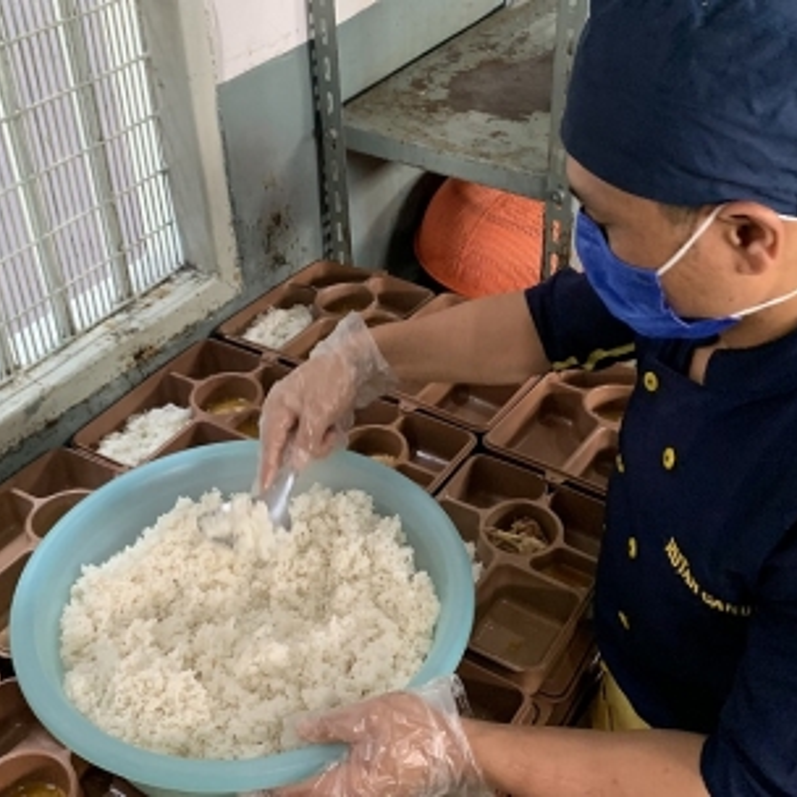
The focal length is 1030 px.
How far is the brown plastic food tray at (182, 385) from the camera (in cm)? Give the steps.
Opposite edges: (72, 443), (288, 367)
True span ≈ 36.9 cm
Span in the image = sqrt((288 - 72)^2 + (443 - 367)^2) = 229 px
Distance = focal length * true span / span in the image = 1030 * 36.9 / 229 = 166.0 cm
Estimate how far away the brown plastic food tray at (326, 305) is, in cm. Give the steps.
Opposite edges: (218, 333), (435, 293)
True span ≈ 40.3 cm
Span in the image = sqrt((435 - 218)^2 + (333 - 293)^2) = 221 px
Distance = focal length * true span / span in the image = 1030 * 40.3 / 221 = 187.8 cm
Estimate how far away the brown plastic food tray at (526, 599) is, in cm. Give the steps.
Opposite edges: (521, 466), (521, 690)
True span ≈ 29.7 cm
Span in the image = 690 - 466 = 224 px
Distance = focal length * true span / span in the image = 1030 * 29.7 / 224 = 136.6 cm
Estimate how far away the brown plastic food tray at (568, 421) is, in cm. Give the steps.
Opposite edges: (631, 365), (582, 486)
True span ≈ 20.8 cm
Span in the image = sqrt((631 - 582)^2 + (486 - 365)^2) = 131 px
Distance = focal length * true span / span in the image = 1030 * 20.8 / 131 = 163.5 cm
